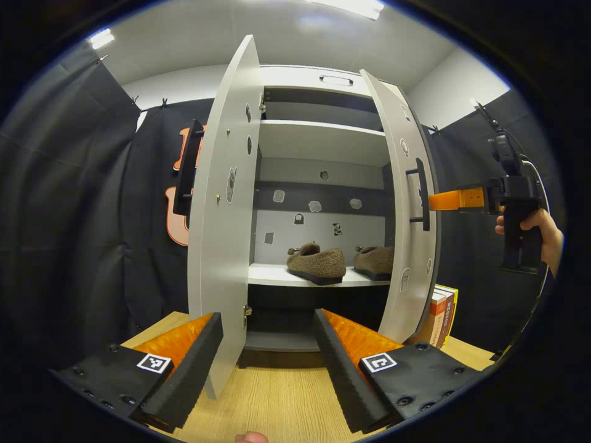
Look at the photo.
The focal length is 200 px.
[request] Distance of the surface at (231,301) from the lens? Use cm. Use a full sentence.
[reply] The camera is separated from the surface at (231,301) by 29.2 cm.
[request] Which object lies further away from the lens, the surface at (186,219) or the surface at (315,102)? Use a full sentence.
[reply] In this photo, of the surface at (186,219) and the surface at (315,102), the more distant one is the surface at (186,219).
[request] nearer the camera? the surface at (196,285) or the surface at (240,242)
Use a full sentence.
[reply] Of the surface at (196,285) and the surface at (240,242), nearest the camera position is the surface at (196,285).
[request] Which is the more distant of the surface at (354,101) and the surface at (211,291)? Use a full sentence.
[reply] From the camera's viewpoint, the farther of the surface at (354,101) and the surface at (211,291) is the surface at (354,101).
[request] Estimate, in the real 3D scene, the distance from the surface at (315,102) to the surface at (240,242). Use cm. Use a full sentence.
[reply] The direct distance between the surface at (315,102) and the surface at (240,242) works out to 62.1 cm.
